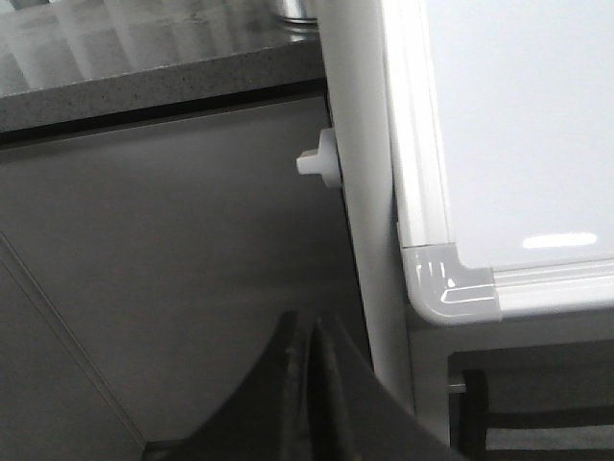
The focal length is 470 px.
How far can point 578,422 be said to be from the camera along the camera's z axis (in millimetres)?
277

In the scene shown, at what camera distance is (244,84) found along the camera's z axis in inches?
19.40

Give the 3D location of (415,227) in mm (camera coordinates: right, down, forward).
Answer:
(43, 6, 186)

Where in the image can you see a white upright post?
[360,192]

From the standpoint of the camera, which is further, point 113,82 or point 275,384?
point 113,82

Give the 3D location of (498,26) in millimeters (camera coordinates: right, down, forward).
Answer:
(76, -74, 191)

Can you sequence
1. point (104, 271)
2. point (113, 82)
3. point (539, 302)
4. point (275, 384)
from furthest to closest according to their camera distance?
point (104, 271) > point (113, 82) > point (539, 302) > point (275, 384)

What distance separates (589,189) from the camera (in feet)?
0.60

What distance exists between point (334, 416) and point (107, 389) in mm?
880

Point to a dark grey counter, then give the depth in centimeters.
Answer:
[145,78], 49.2 centimeters

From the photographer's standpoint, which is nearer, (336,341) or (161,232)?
(336,341)

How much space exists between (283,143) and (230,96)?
7.5 cm

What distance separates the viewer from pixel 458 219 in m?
0.19

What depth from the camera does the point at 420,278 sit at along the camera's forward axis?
0.18 meters

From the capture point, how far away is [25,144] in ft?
1.79

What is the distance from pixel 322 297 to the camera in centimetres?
67.3

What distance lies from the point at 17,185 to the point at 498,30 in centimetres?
58.1

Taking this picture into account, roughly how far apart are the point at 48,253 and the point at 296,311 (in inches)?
13.86

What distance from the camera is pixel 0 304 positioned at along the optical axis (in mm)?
677

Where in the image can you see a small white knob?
(318, 159)
